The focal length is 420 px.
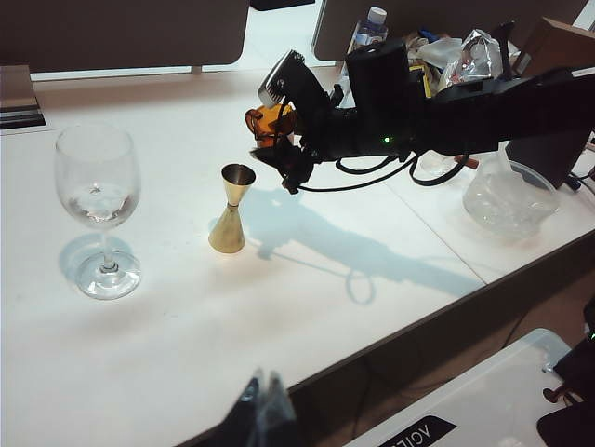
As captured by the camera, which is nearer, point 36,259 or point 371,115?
point 371,115

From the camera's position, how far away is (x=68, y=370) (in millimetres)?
442

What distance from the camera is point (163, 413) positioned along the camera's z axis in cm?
43.4

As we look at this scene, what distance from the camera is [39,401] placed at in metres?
0.415

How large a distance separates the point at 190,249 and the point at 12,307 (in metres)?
0.212

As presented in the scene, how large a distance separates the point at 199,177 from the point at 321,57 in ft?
1.822

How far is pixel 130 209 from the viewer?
1.466 ft

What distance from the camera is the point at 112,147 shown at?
1.405 ft

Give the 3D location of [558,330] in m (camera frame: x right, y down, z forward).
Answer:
(0.932, 0.388, 1.564)

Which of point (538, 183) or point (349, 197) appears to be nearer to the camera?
point (349, 197)

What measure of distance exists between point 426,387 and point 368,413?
21.3 cm

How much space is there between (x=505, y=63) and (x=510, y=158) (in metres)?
0.222

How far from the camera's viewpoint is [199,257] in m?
0.585

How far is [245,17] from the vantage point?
880 mm

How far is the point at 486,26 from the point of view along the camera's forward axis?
4.103 ft

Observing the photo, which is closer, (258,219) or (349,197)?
(258,219)

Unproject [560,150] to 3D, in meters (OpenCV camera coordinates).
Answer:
(0.521, -0.152, 0.869)

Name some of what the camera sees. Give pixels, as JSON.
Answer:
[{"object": "clear glass bowl", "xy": [507, 196]}]
